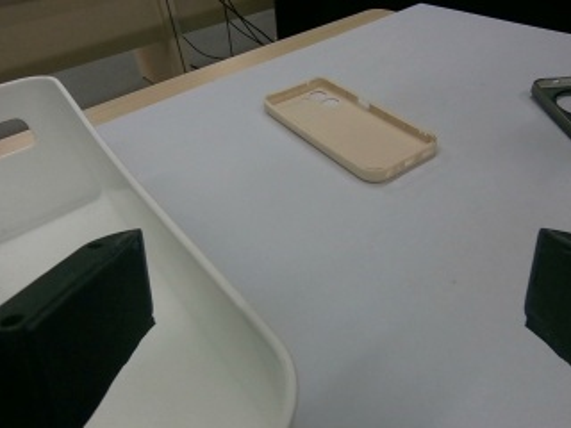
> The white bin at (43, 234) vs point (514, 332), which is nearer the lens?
point (514, 332)
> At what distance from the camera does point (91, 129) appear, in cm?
20
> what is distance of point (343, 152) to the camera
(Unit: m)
0.33
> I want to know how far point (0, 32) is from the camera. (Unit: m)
1.32
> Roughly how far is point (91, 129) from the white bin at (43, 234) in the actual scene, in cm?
13
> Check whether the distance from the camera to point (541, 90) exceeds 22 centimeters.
yes
